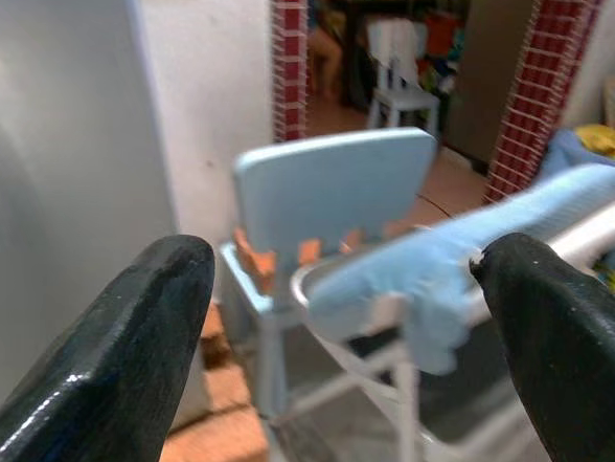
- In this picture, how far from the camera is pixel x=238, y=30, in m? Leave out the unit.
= 0.871
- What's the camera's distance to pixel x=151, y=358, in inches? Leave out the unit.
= 2.7
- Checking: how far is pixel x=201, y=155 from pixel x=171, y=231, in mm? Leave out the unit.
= 430
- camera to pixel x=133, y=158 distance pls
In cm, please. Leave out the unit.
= 48.9
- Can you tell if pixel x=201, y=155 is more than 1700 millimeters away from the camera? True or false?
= false
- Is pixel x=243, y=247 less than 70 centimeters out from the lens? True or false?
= false
